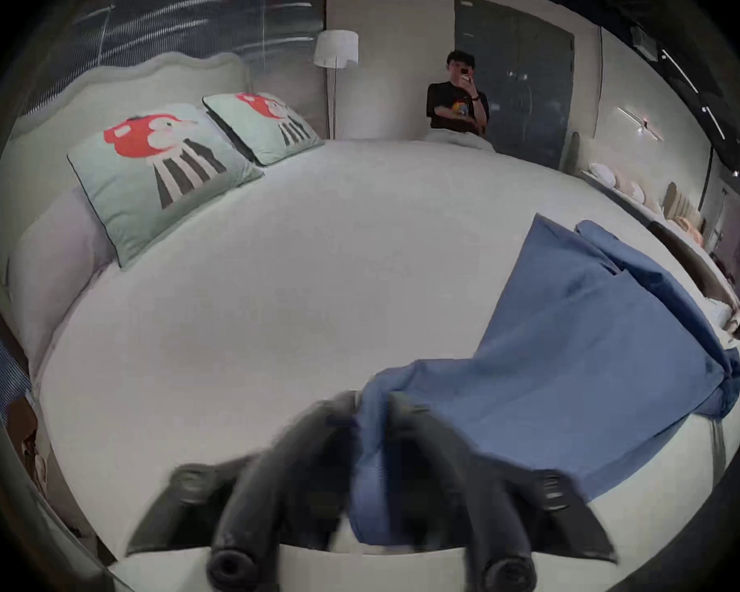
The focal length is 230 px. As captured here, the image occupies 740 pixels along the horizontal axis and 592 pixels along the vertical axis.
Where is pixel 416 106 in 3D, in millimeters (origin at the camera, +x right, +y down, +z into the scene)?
(466, -1977, 1846)

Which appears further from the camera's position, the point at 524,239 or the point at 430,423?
the point at 524,239

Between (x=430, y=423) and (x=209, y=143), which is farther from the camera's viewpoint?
(x=209, y=143)

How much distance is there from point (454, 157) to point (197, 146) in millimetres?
757

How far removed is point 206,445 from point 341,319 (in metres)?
0.13

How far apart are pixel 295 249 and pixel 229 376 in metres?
0.15

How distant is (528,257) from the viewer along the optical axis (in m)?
0.23

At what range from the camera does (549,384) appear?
0.13m

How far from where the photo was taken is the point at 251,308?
0.597ft

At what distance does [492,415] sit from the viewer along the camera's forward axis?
125 mm

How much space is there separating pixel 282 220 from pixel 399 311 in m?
0.23

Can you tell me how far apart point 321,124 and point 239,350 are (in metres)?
2.55

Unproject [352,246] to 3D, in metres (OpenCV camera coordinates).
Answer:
(-0.019, -0.053, 0.243)

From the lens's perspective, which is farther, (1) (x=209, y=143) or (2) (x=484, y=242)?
(1) (x=209, y=143)

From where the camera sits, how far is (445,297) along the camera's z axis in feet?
0.60

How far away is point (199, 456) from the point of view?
0.09 meters

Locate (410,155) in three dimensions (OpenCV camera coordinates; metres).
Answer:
(0.125, -0.440, 0.633)

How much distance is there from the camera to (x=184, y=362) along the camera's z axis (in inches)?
5.59

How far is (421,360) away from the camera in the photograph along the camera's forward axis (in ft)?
0.48

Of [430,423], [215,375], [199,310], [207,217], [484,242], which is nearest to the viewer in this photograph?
[430,423]

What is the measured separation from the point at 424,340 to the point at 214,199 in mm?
512

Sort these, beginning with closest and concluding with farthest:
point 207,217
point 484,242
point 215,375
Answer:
point 215,375 < point 484,242 < point 207,217

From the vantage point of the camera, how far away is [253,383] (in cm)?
13.4
